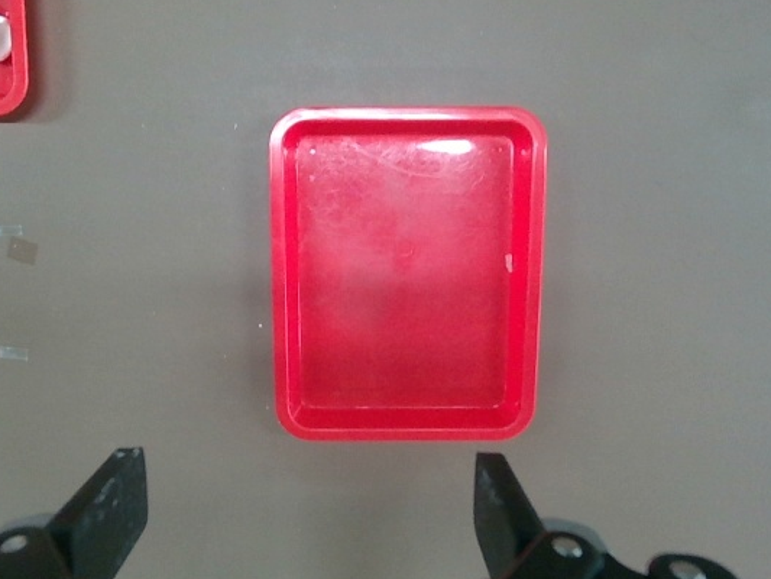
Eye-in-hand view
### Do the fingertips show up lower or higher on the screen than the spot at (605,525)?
Higher

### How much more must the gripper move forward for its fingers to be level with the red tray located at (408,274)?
Roughly 16 inches

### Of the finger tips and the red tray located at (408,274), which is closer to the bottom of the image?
The finger tips

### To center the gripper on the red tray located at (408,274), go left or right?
Right

